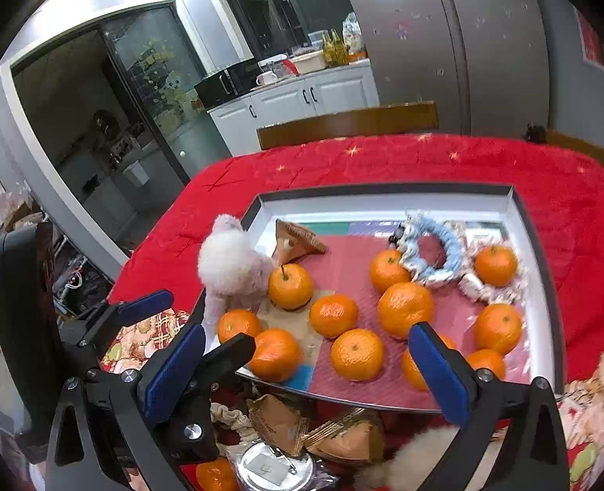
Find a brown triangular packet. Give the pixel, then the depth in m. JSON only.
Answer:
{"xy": [297, 242], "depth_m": 0.234}

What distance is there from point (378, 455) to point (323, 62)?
1.74 metres

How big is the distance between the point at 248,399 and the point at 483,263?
206 mm

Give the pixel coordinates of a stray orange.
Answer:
(216, 478)

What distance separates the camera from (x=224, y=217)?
0.24 m

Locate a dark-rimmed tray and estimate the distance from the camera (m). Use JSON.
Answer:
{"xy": [385, 189], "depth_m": 0.244}

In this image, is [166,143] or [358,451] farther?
[166,143]

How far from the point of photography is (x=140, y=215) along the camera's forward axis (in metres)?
2.84

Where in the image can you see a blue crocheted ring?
(432, 254)

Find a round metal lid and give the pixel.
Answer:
(275, 466)

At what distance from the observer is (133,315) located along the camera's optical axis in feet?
0.48

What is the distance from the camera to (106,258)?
1.07 meters

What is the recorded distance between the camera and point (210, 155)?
193.3 centimetres

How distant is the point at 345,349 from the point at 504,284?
0.13m

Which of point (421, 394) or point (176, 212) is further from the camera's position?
point (176, 212)

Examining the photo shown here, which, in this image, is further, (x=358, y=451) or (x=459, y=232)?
(x=459, y=232)

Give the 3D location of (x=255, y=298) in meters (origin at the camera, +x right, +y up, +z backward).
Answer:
(-0.045, -0.050, -0.224)

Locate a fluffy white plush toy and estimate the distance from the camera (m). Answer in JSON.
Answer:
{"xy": [232, 266], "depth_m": 0.187}

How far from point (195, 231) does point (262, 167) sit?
18.5cm

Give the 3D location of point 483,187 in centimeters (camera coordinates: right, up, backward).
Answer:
(18.8, 6.2, -19.4)

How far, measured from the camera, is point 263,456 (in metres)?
0.12

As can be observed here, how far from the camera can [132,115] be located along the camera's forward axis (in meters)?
2.39

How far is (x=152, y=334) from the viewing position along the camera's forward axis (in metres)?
0.26
